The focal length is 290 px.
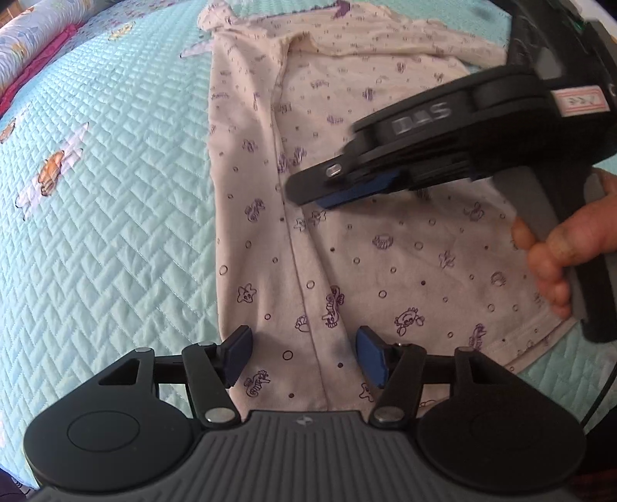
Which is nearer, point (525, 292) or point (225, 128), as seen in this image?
point (525, 292)

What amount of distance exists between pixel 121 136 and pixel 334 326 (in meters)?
0.27

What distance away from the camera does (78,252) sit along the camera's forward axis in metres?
0.17

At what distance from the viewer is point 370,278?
0.15 m

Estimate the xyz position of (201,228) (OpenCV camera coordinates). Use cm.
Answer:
(-6.5, -2.1, 17.5)

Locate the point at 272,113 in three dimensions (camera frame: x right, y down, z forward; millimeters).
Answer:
(-23, -112, 198)

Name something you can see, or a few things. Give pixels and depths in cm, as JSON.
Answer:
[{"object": "bed", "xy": [96, 239], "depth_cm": 17.8}]

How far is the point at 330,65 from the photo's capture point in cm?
23.4

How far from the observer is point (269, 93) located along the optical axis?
210mm

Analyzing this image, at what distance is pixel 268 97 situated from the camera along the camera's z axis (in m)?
0.21

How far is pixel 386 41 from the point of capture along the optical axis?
264mm

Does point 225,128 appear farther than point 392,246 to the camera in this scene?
Yes

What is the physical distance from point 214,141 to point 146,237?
0.08 metres

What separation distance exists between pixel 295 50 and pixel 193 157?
17.1 centimetres

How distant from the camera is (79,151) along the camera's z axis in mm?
232

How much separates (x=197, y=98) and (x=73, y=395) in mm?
275

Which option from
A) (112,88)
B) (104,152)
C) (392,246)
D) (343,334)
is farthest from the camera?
(112,88)

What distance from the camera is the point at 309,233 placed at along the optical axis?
0.16m
